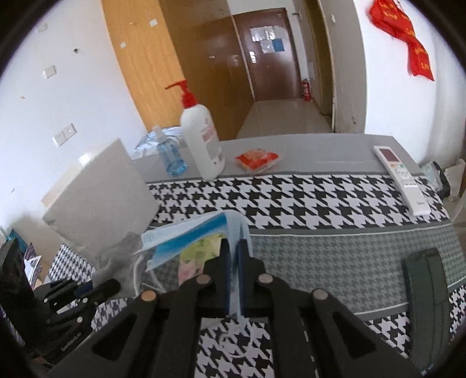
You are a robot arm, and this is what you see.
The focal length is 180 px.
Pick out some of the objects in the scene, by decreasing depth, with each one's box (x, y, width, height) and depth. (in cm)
- red fire extinguisher: [302, 79, 10, 22]; 276.3 cm
- blue spray bottle: [153, 126, 34, 50]; 39.2 cm
- red snack packet: [235, 149, 44, 23]; 32.3 cm
- white pump bottle: [165, 80, 60, 101]; 28.5 cm
- white box: [42, 139, 117, 124]; 20.9 cm

